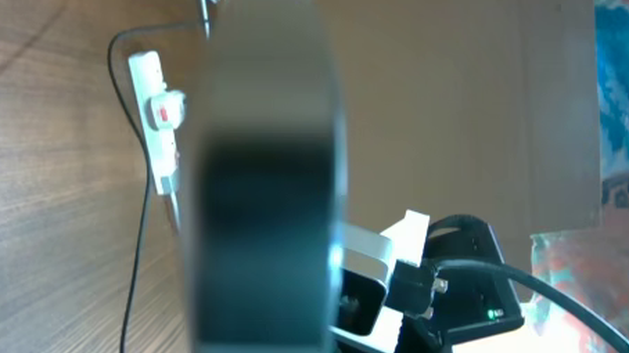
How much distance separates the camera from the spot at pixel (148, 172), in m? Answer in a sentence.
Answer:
From where the picture was taken, the spot at pixel (148, 172) is about 0.62 meters away.
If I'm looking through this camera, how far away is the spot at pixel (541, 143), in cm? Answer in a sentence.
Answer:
The range from the camera to the spot at pixel (541, 143) is 100 centimeters.
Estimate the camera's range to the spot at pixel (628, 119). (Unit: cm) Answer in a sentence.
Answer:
The z-distance from the camera to the spot at pixel (628, 119) is 248 centimeters.
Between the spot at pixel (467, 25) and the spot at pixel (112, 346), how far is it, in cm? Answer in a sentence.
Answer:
The Euclidean distance from the spot at pixel (112, 346) to the spot at pixel (467, 25) measures 89 centimeters.
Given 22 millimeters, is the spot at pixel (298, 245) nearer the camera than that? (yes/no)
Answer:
no
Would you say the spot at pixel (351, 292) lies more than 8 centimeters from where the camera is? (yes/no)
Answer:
yes
